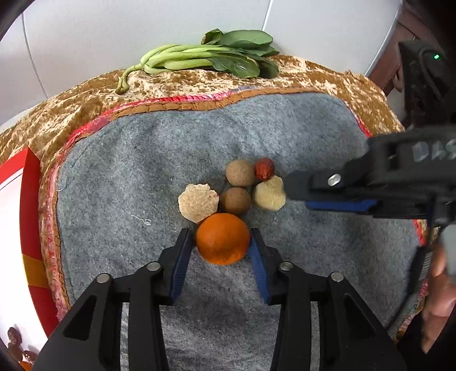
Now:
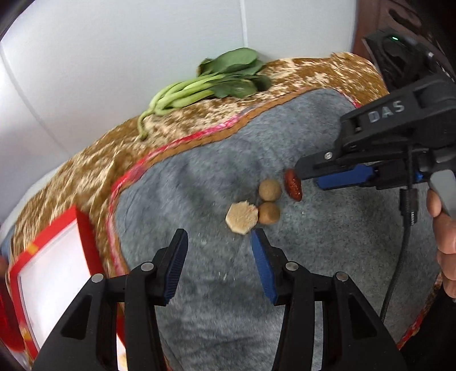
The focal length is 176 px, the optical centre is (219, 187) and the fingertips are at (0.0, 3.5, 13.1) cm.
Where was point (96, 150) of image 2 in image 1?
[71, 95]
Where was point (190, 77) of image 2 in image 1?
[192, 43]
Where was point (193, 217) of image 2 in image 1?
[142, 189]
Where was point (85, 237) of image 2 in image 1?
[28, 186]
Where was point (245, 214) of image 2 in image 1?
[202, 200]
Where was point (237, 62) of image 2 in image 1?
[248, 40]
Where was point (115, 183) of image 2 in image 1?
[75, 131]
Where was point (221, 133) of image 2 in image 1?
[205, 103]
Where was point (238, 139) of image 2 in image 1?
[223, 115]
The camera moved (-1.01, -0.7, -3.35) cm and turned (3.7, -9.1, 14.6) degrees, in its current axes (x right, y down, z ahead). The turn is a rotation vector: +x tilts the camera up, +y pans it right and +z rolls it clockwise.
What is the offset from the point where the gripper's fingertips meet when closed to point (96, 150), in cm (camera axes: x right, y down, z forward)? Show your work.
Same point in image 1: (71, 95)
Lens distortion: too large to triangulate
Estimated depth: about 23.5 cm
Right of the camera: about -20.2 cm
Down from the camera: about -6.2 cm
Offset = (right, down, depth) - fingertips = (-20.2, -6.2, 23.5) - (0.0, 3.5, 13.1) = (-20.2, -9.7, 10.4) cm
Between the fingers? no
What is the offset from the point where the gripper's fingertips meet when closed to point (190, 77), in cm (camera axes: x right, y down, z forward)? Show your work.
Same point in image 1: (192, 43)
Lens distortion: too large to triangulate
Estimated depth: about 26.1 cm
Right of the camera: about -5.0 cm
Down from the camera: about -19.2 cm
Offset = (right, down, depth) - fingertips = (-5.0, -19.2, 26.1) - (0.0, 3.5, 13.1) = (-5.0, -22.7, 13.0) cm
Between the fingers? no
